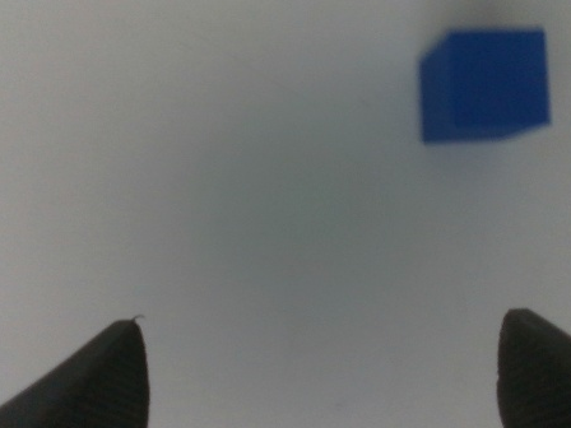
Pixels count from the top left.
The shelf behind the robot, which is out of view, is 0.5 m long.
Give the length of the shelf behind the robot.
The shelf behind the robot is 0.5 m long.
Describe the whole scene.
A blue cube sits near the upper right on a plain, pale grey surface. Two dark, blurry gripper fingers poke in at the bottom left and bottom right corners. The rest of the surface looks empty, and the picture is dim and slightly out of focus.
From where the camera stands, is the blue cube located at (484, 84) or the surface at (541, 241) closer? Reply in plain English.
Comparing the blue cube located at (484, 84) and the surface at (541, 241), the smaller distance from the camera belongs to the blue cube located at (484, 84).
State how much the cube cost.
Can't tell from the photo.
